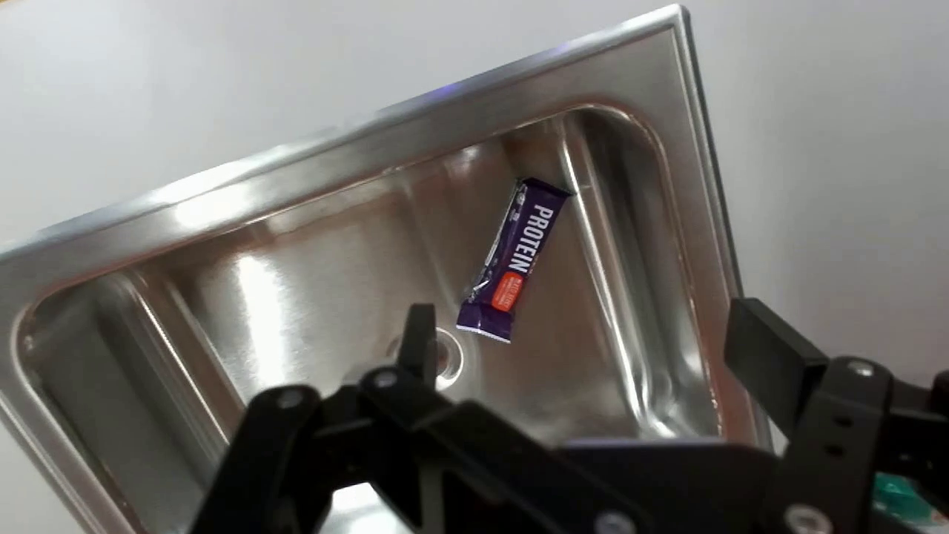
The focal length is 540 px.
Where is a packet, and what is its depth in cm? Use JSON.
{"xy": [515, 256], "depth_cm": 43.7}
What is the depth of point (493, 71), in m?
0.306
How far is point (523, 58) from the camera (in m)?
0.306
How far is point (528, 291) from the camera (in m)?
0.464
